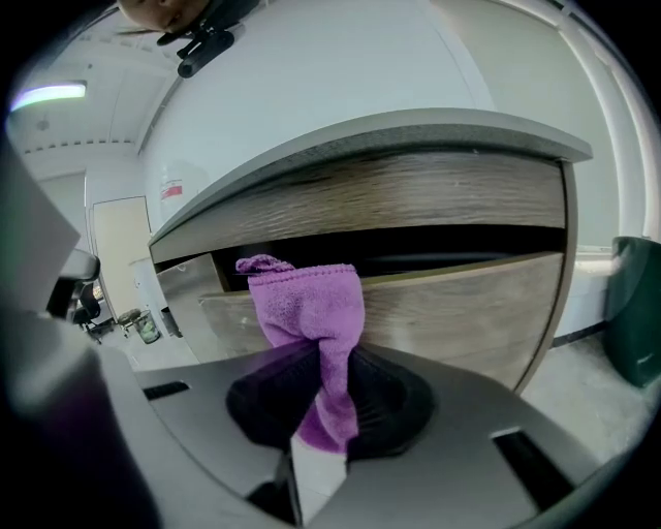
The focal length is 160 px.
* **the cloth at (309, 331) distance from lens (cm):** 9.5
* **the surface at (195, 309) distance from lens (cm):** 25.1
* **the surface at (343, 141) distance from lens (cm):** 8.1
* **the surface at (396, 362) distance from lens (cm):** 6.6
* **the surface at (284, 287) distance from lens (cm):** 9.9
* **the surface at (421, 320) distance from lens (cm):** 9.6
